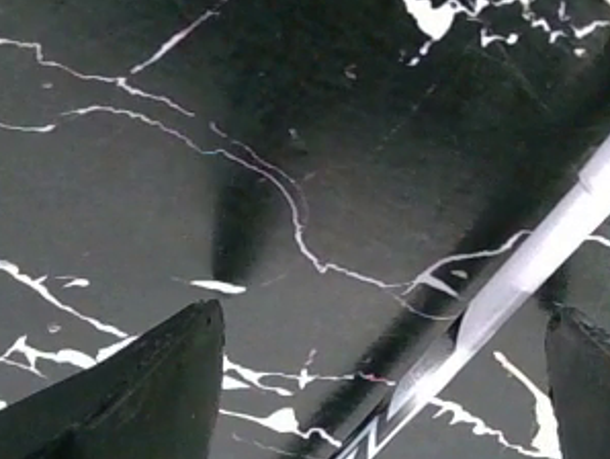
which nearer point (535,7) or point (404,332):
point (535,7)
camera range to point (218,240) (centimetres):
15.0
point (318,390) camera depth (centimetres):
17.0
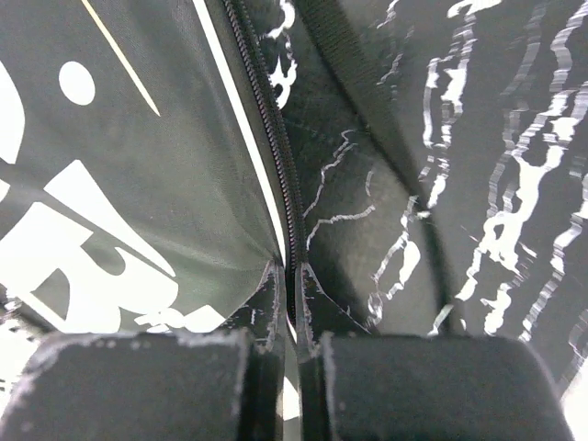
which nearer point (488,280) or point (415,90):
point (415,90)
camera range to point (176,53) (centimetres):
16.5
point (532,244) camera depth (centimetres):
21.7
